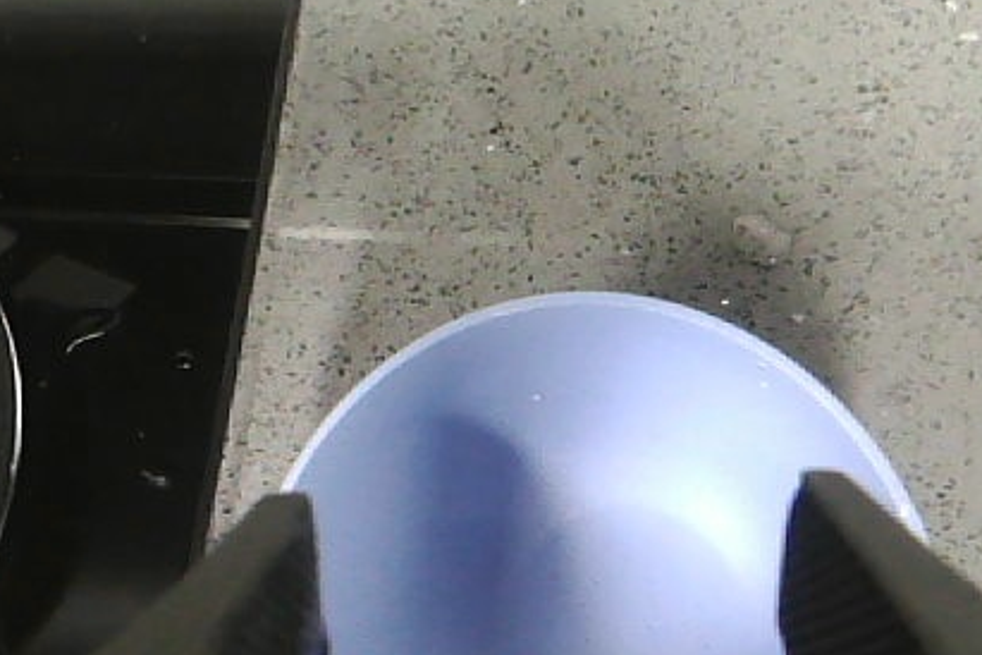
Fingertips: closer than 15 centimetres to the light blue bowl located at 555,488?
no
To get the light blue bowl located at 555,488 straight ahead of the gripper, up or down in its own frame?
down
